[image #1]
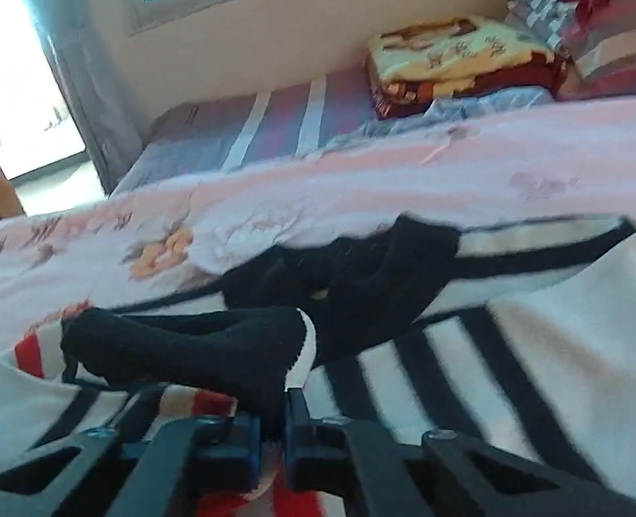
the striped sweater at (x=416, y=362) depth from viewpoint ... 240 mm
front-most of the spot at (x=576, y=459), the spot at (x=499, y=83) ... the spot at (x=576, y=459)
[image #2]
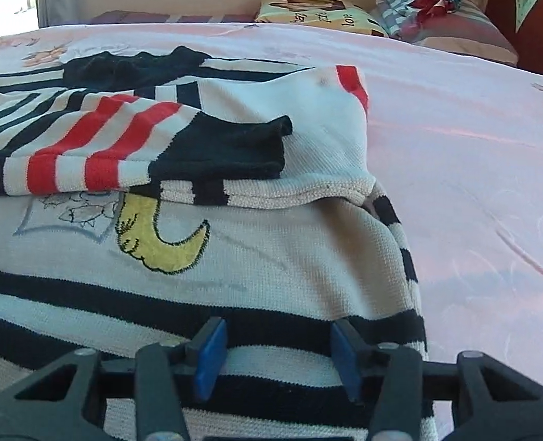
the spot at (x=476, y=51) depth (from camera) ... 1081 mm
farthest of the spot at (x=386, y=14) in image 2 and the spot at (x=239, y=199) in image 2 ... the spot at (x=386, y=14) in image 2
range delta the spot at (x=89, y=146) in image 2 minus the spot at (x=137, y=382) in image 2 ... 154 mm
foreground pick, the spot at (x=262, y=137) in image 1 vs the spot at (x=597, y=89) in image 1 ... the spot at (x=597, y=89) in image 1
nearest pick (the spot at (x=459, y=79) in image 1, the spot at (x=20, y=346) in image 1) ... the spot at (x=20, y=346) in image 1
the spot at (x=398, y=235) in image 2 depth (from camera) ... 186 mm
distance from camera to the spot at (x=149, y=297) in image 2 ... 165 mm
